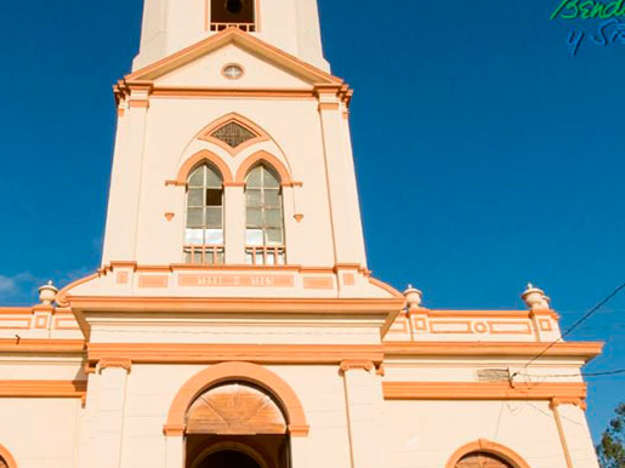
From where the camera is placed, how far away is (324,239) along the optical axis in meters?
14.4

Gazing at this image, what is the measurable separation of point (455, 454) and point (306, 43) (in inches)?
481

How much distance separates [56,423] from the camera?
1297 cm

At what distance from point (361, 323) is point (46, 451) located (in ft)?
25.1

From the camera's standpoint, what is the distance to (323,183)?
1541 cm

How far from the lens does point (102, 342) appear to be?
455 inches

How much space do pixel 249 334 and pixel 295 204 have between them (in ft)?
12.9

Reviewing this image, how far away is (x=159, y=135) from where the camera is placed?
1556 cm

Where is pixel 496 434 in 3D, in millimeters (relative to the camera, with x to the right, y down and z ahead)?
(4346, 4815, 14587)

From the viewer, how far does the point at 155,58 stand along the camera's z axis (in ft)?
57.3

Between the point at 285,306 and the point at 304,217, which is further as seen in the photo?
the point at 304,217

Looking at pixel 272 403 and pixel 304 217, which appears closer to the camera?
pixel 272 403

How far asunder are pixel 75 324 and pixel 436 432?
30.7 feet

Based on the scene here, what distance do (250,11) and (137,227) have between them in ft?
31.2

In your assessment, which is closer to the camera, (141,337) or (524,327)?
(141,337)

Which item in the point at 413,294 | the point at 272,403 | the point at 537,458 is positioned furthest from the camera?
the point at 413,294

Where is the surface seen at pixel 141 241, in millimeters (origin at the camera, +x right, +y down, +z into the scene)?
(-3924, 179, 13498)

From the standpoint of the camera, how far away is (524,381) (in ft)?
50.3

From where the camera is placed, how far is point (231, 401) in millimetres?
11609

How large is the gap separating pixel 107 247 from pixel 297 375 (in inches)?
206

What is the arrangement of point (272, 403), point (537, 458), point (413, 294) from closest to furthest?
point (272, 403), point (537, 458), point (413, 294)

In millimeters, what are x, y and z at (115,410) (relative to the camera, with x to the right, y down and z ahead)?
(-3732, 3343, 10795)

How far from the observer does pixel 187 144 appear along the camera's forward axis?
1552 cm
